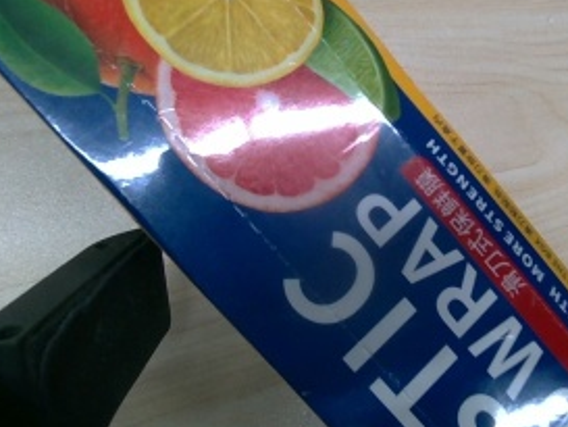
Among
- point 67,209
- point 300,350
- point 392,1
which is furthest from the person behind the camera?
point 392,1

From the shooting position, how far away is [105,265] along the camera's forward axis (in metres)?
0.08

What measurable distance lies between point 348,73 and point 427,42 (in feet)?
0.27

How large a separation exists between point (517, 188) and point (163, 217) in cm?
11.8

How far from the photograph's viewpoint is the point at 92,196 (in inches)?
4.60

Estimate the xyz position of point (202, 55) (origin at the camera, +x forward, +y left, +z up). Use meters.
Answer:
(0.069, 0.012, 0.024)

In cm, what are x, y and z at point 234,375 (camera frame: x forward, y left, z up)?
(11.7, 1.2, -4.1)

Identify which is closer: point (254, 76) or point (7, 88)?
point (254, 76)

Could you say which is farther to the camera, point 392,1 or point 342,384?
point 392,1

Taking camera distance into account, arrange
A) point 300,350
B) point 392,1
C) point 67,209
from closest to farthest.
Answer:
point 300,350 < point 67,209 < point 392,1

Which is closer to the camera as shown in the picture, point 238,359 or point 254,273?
point 254,273

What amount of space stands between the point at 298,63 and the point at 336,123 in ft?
0.04

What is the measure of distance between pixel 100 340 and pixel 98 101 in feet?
0.12

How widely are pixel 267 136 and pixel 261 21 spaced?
18 millimetres

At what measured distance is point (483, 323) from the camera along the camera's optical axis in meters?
0.07

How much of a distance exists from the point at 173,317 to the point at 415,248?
6.9cm

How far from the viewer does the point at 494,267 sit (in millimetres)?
71

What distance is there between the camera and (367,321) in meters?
0.07

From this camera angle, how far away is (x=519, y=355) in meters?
0.07

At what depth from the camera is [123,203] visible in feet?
0.21

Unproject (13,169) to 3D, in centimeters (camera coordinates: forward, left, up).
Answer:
(11.5, 6.3, 1.0)

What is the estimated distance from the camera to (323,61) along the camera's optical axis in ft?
0.23

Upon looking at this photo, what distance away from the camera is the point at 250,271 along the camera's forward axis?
6.7 cm
